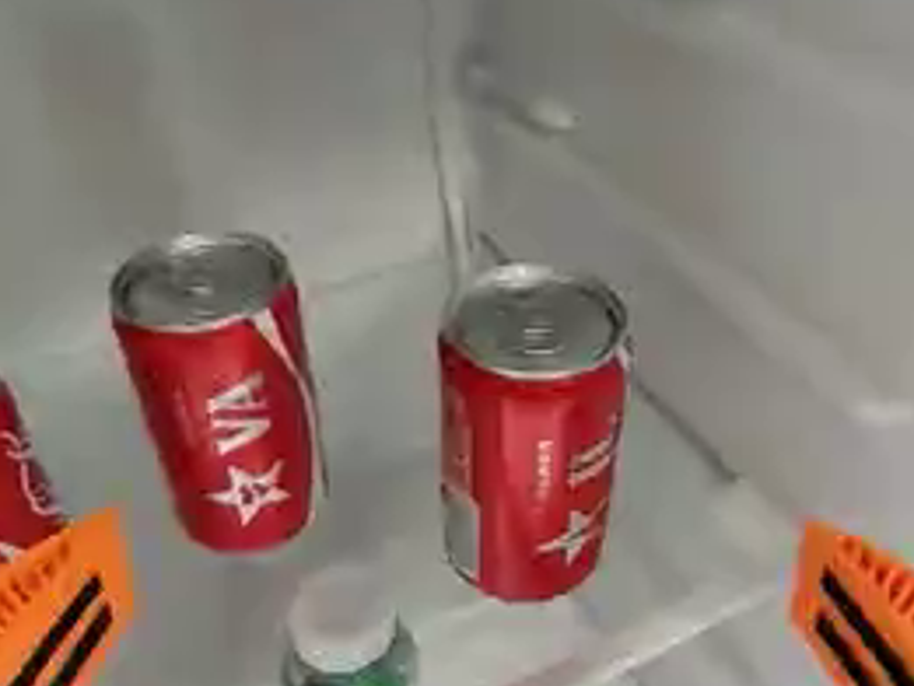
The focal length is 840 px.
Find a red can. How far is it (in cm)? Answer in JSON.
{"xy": [204, 302], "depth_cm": 25.2}
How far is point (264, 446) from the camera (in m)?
0.273
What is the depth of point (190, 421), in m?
0.260
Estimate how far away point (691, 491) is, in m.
0.340
